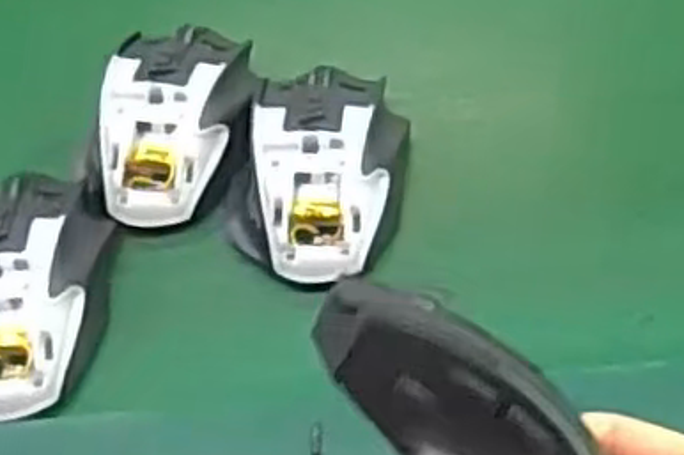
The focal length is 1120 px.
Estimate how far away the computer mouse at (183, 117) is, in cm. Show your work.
Edges: (176, 30), (175, 229)
Physical span ≈ 9.1 cm
Span in the image = √((176 − 175)² + (229 − 30)²) = 199 px
Depth = focal length × physical span ÷ span in the image = 1120 × 9.1 ÷ 199 = 51.2 cm
